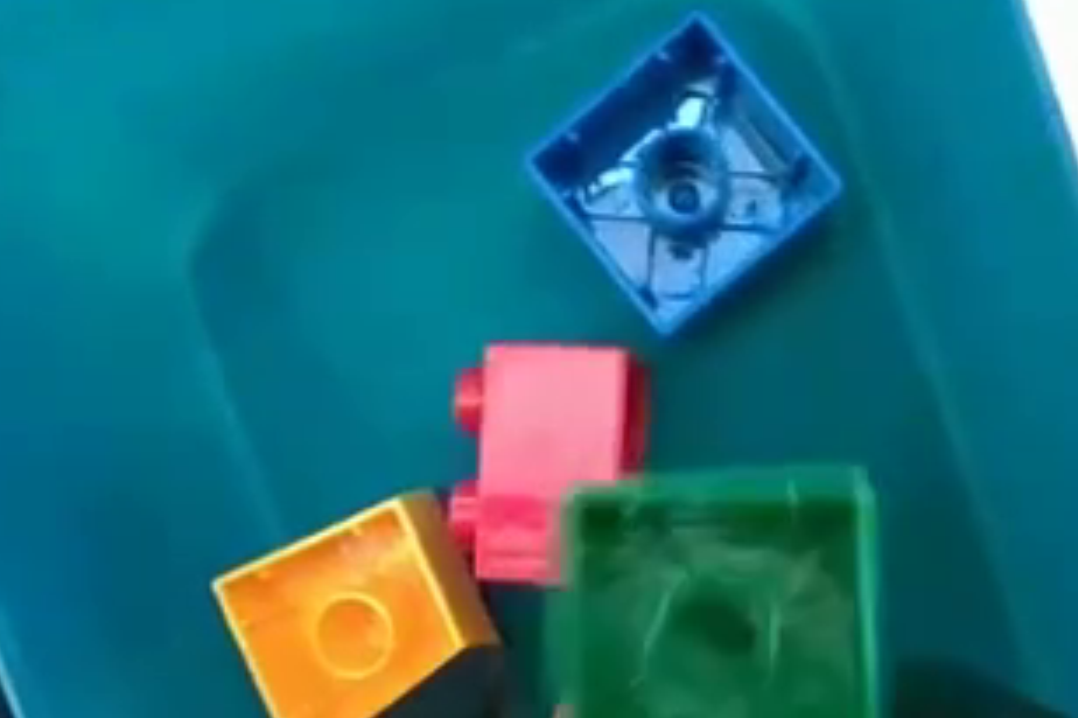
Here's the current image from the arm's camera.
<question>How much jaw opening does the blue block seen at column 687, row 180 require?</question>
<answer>roughly 3.2 centimeters</answer>
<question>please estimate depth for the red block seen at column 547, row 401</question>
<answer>About 15.0 centimeters from the camera.</answer>
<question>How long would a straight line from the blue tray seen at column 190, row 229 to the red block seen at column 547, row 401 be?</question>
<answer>It's about 7.5 centimeters.</answer>
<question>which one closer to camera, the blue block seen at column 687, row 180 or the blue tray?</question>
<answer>Looks like the blue block.</answer>
